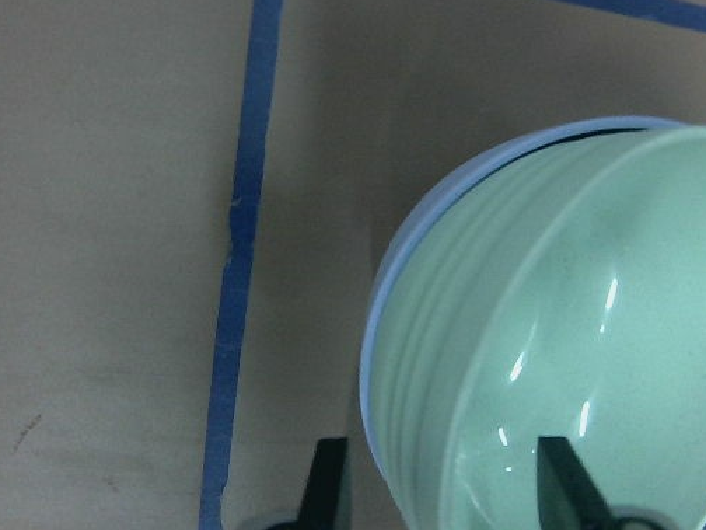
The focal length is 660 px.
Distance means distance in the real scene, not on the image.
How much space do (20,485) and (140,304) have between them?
9.0cm

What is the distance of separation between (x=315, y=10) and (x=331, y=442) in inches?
6.08

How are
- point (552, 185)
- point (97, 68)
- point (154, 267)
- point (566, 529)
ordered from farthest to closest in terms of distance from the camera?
point (154, 267), point (97, 68), point (552, 185), point (566, 529)

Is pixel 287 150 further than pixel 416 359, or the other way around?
pixel 287 150

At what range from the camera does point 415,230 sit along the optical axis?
0.676 feet

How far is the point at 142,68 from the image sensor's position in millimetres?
228

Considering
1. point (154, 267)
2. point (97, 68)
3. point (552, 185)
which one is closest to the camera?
point (552, 185)

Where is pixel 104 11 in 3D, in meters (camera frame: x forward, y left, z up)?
(0.220, 0.082, 0.084)

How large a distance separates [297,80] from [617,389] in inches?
6.74

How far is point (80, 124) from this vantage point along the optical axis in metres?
0.231

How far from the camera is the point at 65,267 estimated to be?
247 mm

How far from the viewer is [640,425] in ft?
0.814

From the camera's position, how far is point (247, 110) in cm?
23.8

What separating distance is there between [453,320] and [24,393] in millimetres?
175

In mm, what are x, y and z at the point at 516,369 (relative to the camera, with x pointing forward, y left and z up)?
(268, -67, -43)

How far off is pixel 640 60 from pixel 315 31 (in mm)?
132

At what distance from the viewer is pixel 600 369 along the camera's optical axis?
0.259 metres

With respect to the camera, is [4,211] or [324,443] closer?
[324,443]

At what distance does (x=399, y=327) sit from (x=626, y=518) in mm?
93

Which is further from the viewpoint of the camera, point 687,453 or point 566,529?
point 687,453

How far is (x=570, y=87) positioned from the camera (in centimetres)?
25.4

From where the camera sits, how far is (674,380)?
0.795ft

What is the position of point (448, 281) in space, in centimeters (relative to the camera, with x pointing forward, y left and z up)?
(18.7, -2.8, -0.5)
